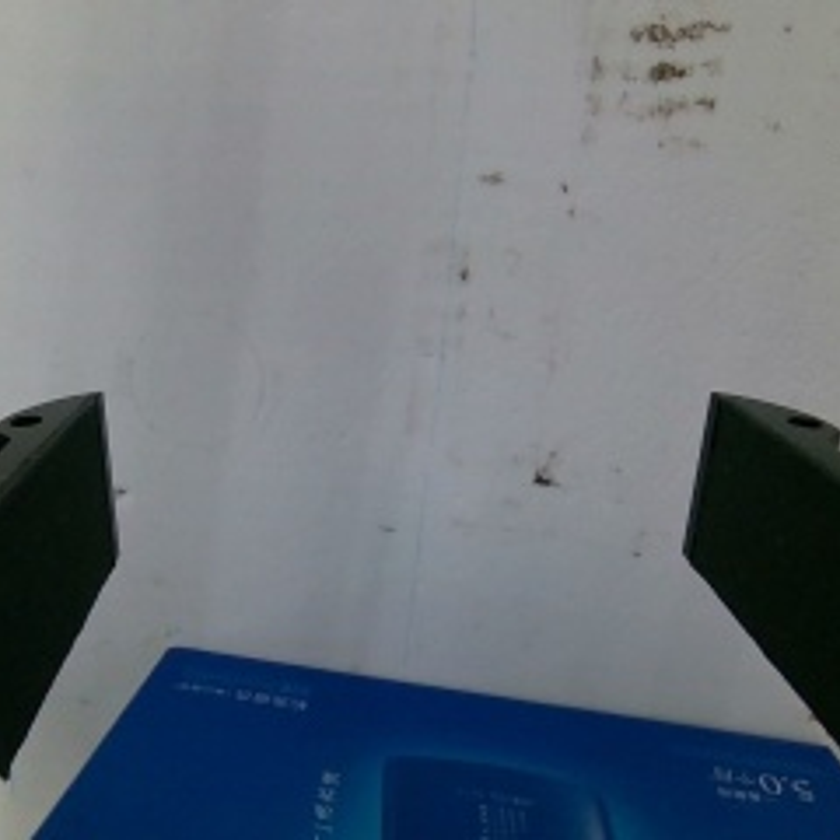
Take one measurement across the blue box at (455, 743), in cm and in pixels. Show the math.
True size ≈ 24.3 cm
Opposite edges: (103, 743), (799, 743)
Apparent size = 799 - 103 = 696 px
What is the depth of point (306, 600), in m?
0.286
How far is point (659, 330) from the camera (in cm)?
25.0
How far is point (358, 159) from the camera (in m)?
0.250
